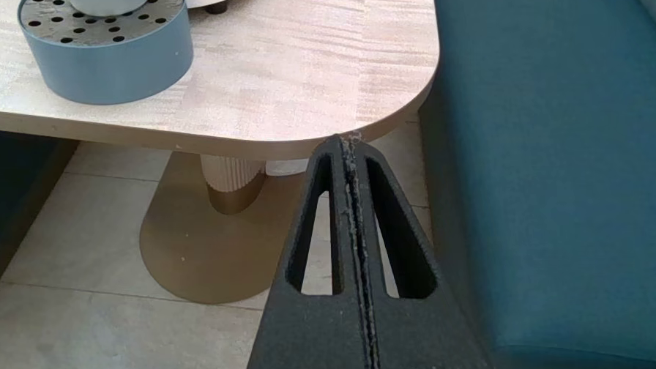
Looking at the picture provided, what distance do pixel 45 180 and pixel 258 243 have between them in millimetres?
528

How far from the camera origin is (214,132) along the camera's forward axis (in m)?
0.313

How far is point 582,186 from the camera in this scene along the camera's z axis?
2.236 feet

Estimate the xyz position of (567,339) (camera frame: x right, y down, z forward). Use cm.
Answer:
(27.1, 17.6, 55.1)

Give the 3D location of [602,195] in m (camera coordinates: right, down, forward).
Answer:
(0.380, 0.015, 0.673)

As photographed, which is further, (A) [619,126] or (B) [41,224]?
(B) [41,224]

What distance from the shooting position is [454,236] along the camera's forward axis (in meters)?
0.750

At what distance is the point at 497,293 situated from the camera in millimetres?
592

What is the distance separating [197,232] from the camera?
3.676ft

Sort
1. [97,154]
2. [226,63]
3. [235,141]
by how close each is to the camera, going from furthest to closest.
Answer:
1. [97,154]
2. [226,63]
3. [235,141]

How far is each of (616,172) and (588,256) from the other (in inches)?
6.74

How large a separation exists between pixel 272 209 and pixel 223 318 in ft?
1.011

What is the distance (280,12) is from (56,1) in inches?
7.06

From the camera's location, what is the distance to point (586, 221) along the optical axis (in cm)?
64.1

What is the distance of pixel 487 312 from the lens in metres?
0.599

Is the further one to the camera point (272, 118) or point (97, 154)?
point (97, 154)

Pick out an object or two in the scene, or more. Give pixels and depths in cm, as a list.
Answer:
- drip tray [109, 55]: 30.1 cm

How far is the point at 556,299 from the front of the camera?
0.565 m
